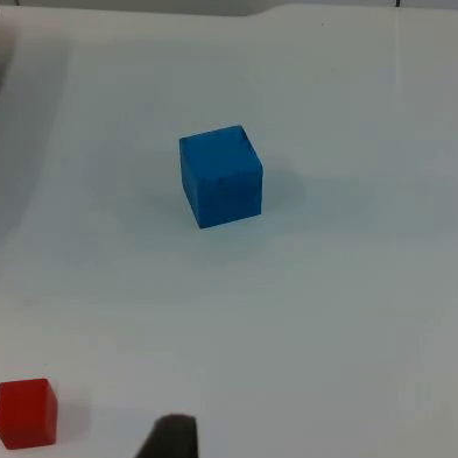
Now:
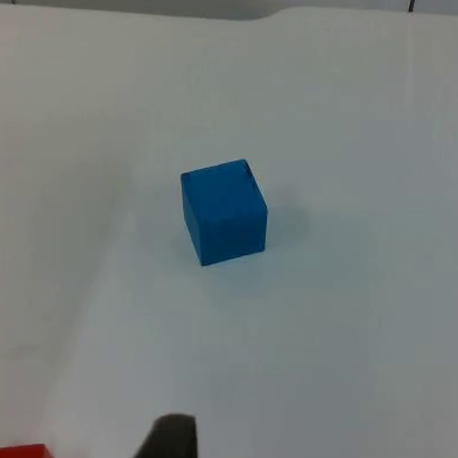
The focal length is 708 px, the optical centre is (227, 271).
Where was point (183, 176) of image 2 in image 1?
[181, 140]
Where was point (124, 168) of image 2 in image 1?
[124, 144]
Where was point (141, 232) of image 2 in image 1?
[141, 200]
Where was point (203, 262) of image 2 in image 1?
[201, 225]
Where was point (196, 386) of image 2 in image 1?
[195, 335]
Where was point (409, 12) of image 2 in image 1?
[396, 7]
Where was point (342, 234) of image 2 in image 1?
[335, 200]
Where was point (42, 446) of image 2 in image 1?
[45, 381]
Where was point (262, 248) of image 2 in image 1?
[258, 212]
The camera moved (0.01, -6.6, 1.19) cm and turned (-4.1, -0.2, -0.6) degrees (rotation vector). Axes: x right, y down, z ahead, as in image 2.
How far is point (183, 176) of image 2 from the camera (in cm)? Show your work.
Same point in image 1: (181, 140)
Lens distortion: small
Without the rotation = (181, 140) rotated by (4.1, 0.2, 0.6) degrees = (184, 86)
Disparity in y = 86 − 176 = -90 px
Pixels from centre = 86 − 271 = -185 px
Depth = (focal length × move down − pixels from centre × move ahead) / disparity = (708 × (-6.6) − (-185) × 1.19) / (-90) = (-4672.8 − (-220.15)) / (-90) = -4452.65 / (-90) = 49.5 cm
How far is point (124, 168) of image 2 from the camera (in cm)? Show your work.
Same point in image 1: (124, 144)
Lens distortion: small
Without the rotation = (124, 144) rotated by (4.1, 0.2, 0.6) degrees = (127, 90)
Disparity in y = 90 − 168 = -78 px
Pixels from centre = 90 − 271 = -181 px
Depth = (focal length × move down − pixels from centre × move ahead) / disparity = (708 × (-6.6) − (-181) × 1.19) / (-78) = (-4672.8 − (-215.39)) / (-78) = -4457.41 / (-78) = 57.1 cm
